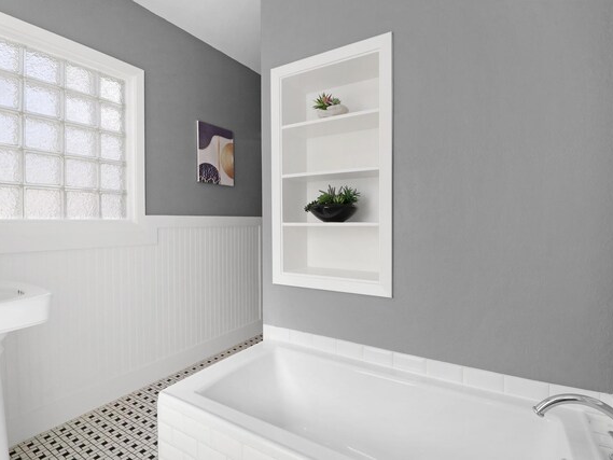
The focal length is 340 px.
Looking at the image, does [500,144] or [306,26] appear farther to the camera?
[306,26]

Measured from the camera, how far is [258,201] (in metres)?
3.54

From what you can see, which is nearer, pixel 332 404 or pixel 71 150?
pixel 332 404

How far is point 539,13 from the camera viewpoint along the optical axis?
3.88ft

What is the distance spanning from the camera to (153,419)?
81.6 inches

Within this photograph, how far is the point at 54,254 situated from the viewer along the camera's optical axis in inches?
77.8

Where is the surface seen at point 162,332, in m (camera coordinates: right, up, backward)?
(-1.09, -0.77, -2.59)

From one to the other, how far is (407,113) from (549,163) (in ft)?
1.82

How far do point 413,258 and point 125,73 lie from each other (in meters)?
2.24

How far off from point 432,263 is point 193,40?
2.65m

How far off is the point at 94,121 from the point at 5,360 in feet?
4.83

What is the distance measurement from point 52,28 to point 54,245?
4.08 ft

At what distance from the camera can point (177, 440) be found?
122cm

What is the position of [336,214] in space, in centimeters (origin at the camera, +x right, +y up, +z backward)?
(15, 8, -171)

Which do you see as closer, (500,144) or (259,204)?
(500,144)

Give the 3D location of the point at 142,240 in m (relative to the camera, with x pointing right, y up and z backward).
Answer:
(-1.16, -0.08, -2.43)

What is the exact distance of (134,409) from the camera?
2.18 m

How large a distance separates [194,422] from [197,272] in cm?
178

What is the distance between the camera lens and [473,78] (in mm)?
1302

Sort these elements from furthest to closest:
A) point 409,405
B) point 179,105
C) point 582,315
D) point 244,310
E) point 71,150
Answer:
point 244,310
point 179,105
point 71,150
point 409,405
point 582,315

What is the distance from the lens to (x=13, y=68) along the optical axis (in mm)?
1860

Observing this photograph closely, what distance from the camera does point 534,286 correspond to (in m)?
1.22

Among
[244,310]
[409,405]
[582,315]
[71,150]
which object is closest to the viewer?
[582,315]
